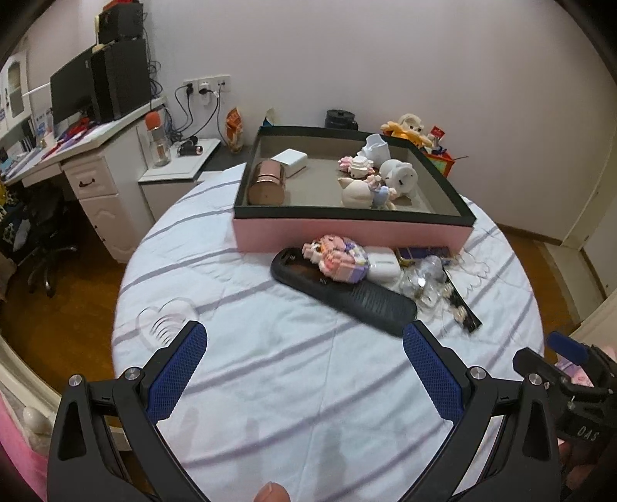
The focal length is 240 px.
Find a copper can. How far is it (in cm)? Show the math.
Position in the image: (265, 182)
Edges: (250, 182), (284, 183)
Span in pixels = sqrt((284 - 250)^2 + (183 - 182)^2) = 34 px
Actual span: about 4.1 cm
Distance from the camera = focal length * actual span / span in pixels = 240 * 4.1 / 34 = 28.9 cm
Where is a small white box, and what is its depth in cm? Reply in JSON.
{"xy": [289, 158], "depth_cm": 34.7}
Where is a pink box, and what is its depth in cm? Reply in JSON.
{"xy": [347, 234], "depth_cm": 24.1}
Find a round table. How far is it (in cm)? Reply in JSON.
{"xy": [292, 386], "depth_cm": 16.4}
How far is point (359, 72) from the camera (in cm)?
83.9
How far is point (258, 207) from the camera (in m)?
0.22
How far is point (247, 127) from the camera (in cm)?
106.7
